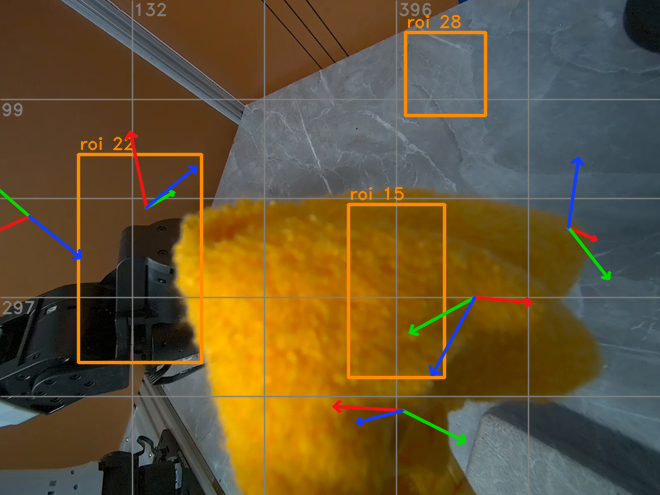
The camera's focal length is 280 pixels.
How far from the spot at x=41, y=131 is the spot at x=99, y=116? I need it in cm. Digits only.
10.8

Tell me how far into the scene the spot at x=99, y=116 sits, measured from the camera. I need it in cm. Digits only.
58.9

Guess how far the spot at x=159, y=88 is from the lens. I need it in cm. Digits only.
66.8

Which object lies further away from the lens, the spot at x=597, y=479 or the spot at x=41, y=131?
spot at x=41, y=131

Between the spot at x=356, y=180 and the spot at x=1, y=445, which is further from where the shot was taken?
spot at x=1, y=445

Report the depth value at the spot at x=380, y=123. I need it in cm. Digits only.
41.7

